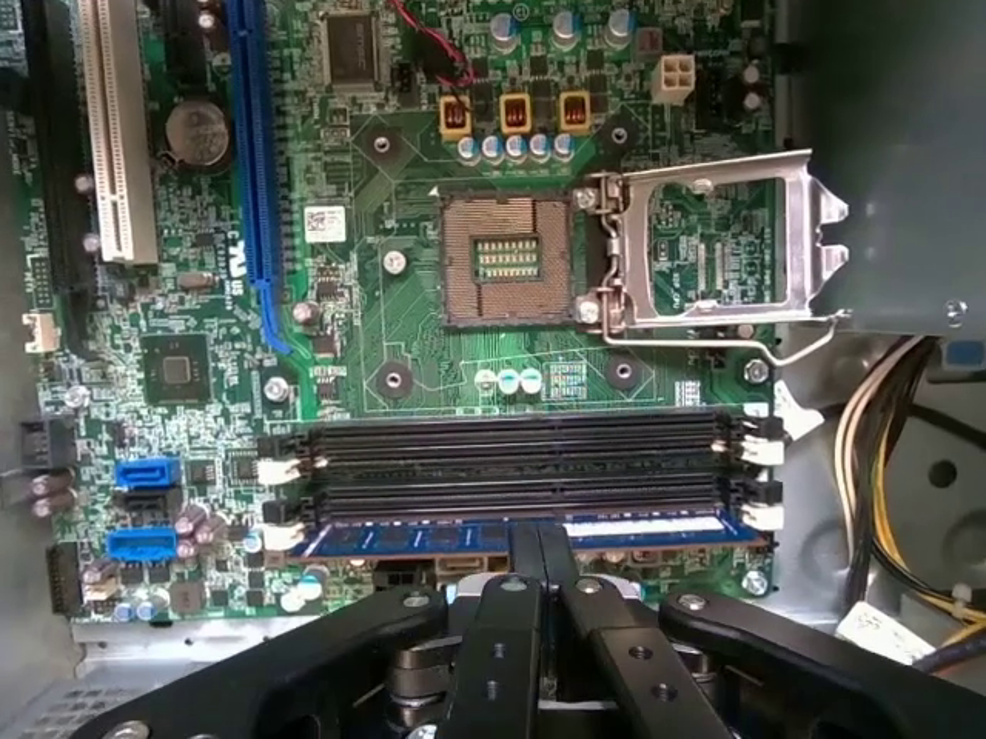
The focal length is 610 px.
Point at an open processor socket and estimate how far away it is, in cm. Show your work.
Pixel: (507, 260)
Opposite edges: (504, 198), (507, 324)
Size in pixels = √((507 - 504)² + (324 - 198)²) = 126 px
Physical size ≈ 4.0 cm
Depth = focal length · physical size / size in pixels = 610 · 4.0 / 126 = 19.4 cm
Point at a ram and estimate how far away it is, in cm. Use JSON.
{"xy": [481, 539], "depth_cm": 18.4}
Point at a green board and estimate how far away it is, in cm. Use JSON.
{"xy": [384, 331], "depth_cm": 19.8}
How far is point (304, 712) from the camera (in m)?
0.09
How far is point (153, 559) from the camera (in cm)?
20.2
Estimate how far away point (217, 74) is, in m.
0.19
